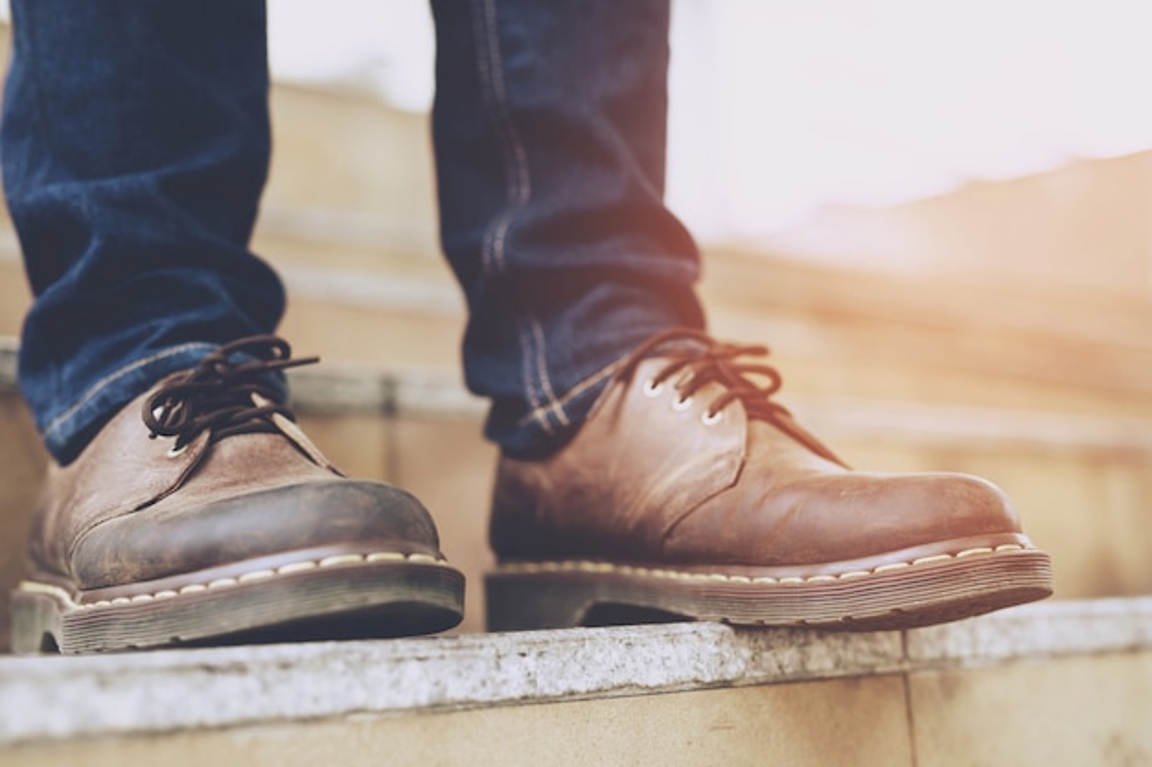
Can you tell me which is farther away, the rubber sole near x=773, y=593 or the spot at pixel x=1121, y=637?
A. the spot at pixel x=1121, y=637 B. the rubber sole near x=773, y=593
A
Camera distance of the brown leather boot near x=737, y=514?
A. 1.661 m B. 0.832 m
B
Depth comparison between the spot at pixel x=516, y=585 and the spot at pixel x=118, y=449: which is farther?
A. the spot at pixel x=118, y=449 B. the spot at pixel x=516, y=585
B
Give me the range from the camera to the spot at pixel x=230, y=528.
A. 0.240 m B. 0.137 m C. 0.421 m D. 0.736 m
D
